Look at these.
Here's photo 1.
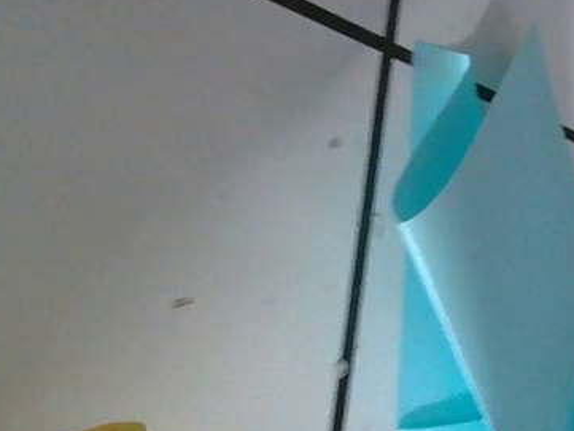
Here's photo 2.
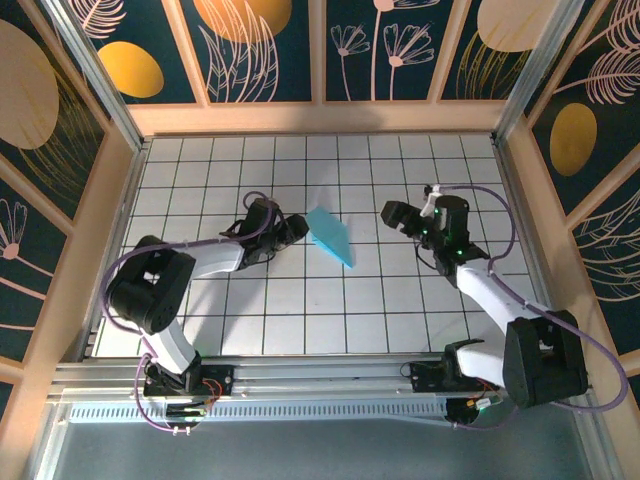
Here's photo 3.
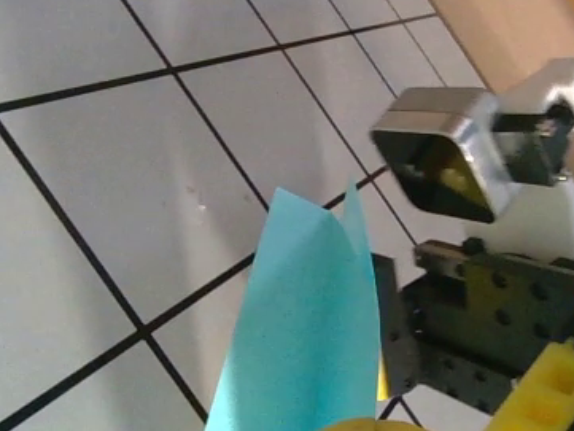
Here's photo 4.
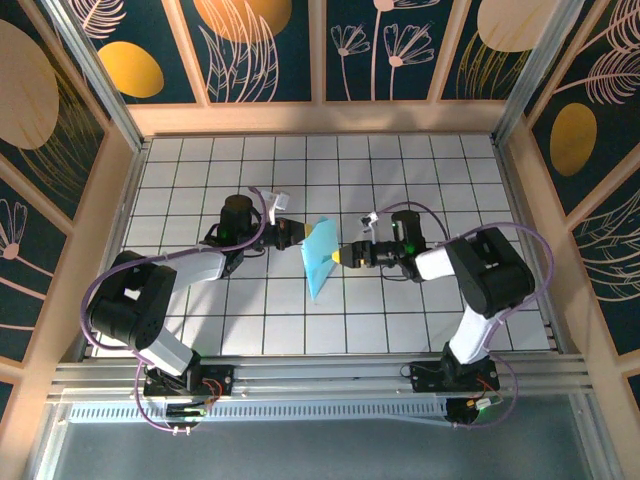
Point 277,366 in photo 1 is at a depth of thirteen centimetres.
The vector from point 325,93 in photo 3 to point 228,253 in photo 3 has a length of seventeen centimetres.
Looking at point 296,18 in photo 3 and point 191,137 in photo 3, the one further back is point 296,18 in photo 3.
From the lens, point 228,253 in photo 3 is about twenty-nine centimetres away.
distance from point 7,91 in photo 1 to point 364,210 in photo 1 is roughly eight centimetres
